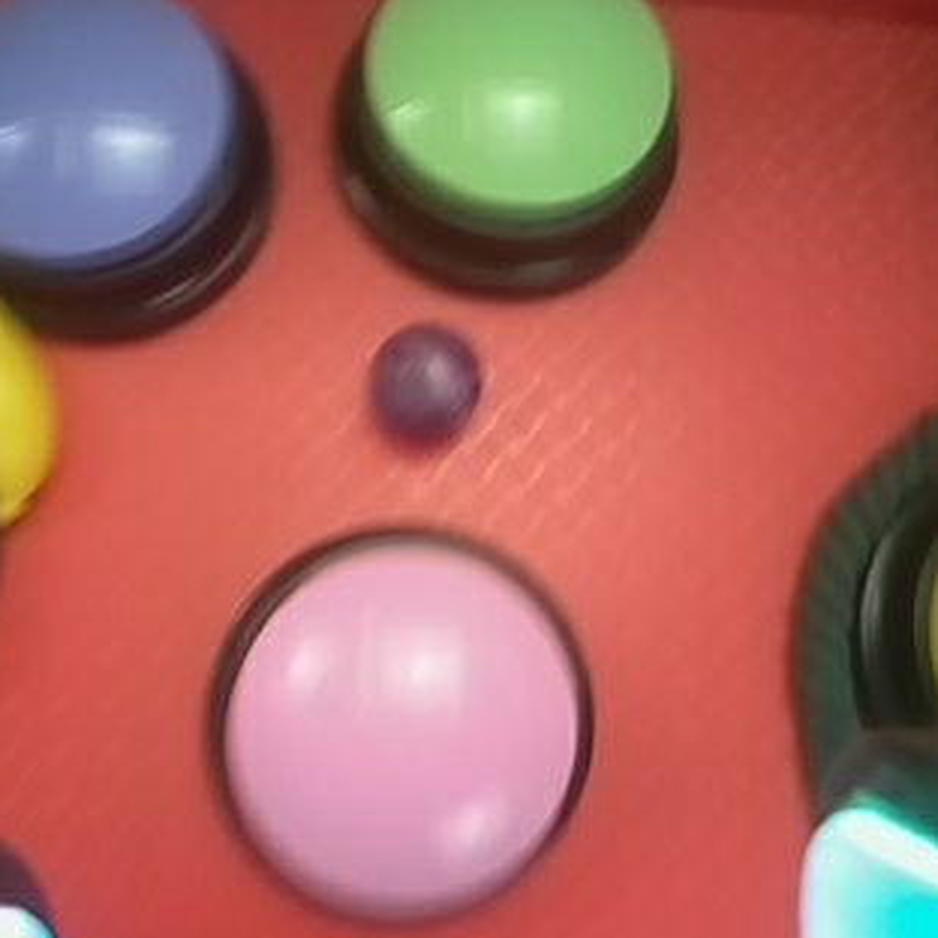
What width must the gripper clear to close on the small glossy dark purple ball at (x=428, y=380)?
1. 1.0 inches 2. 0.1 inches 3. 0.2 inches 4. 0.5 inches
1
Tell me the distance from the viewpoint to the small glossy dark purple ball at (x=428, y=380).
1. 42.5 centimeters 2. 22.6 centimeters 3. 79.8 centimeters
2
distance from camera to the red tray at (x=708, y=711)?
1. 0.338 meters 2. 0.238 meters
2
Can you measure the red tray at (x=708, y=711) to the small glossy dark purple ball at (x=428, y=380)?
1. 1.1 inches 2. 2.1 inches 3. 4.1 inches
3
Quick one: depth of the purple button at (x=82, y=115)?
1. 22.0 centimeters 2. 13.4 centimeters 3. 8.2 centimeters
1
